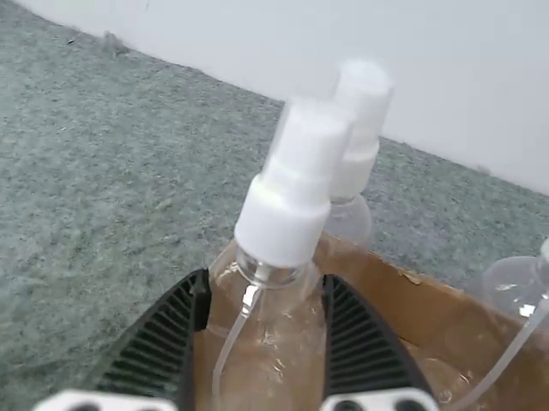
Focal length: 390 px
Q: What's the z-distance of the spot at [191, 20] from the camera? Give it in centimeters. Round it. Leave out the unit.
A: 45
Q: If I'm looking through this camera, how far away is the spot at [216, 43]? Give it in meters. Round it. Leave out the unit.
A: 0.46
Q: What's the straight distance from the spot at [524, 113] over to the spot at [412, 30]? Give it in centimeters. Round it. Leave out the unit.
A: 14
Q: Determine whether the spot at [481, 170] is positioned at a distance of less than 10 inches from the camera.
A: No.
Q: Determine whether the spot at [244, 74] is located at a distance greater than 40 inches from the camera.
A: No.
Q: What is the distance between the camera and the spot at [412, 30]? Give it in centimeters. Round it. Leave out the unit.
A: 37
